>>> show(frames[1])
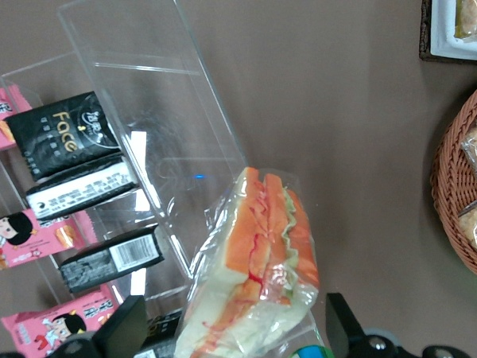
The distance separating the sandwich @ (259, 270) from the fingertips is 3.0 cm.
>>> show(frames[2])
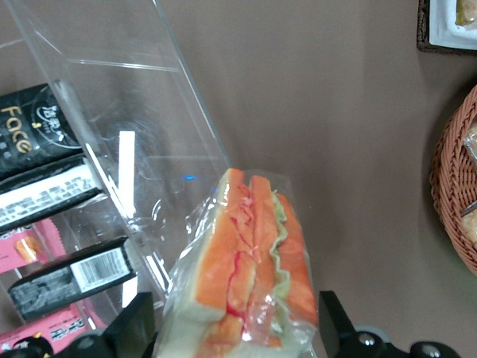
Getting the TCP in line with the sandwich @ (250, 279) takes 0.7 cm to the right and 2.7 cm up.
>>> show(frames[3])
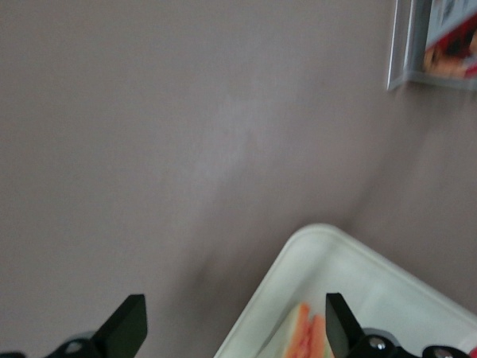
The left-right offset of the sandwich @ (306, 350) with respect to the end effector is 5.1 cm to the right.
